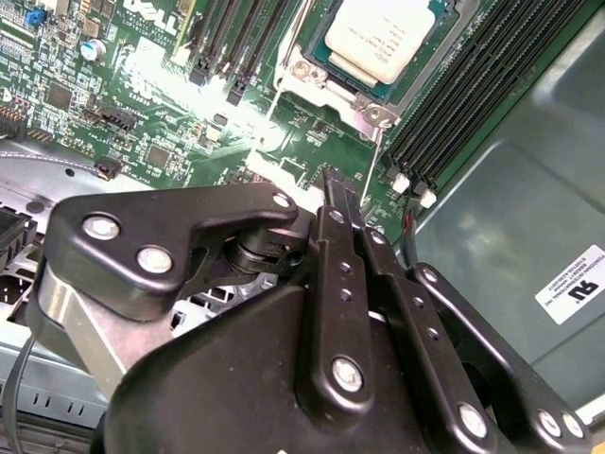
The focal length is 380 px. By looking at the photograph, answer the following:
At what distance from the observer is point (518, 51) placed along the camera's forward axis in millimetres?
192

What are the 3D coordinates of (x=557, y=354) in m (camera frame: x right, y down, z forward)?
(0.093, 0.047, 0.135)

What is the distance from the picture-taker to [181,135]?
21.5 centimetres

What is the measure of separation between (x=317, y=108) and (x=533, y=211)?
120 mm

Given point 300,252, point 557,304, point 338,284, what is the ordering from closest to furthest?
point 338,284 → point 300,252 → point 557,304

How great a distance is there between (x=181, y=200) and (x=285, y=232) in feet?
0.108

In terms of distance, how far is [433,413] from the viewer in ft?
0.225

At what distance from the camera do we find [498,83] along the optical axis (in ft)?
0.659

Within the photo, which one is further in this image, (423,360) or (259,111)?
(259,111)

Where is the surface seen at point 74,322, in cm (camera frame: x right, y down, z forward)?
(-4.4, 1.9, 7.2)

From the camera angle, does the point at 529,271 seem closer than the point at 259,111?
Yes

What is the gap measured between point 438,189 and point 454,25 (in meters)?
0.094

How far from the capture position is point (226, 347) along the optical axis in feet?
0.217

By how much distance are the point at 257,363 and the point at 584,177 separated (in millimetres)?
161

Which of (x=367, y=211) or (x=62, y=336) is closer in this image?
(x=62, y=336)

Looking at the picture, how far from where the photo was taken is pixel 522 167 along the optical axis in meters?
0.188

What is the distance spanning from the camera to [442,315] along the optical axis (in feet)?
0.366

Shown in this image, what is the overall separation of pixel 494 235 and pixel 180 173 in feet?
0.589

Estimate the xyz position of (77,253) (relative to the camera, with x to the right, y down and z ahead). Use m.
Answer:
(-0.040, 0.005, 0.066)

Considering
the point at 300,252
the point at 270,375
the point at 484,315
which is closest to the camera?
the point at 270,375

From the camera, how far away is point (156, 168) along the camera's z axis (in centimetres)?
22.6

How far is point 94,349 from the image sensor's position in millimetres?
69

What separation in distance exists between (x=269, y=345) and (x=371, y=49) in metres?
0.163
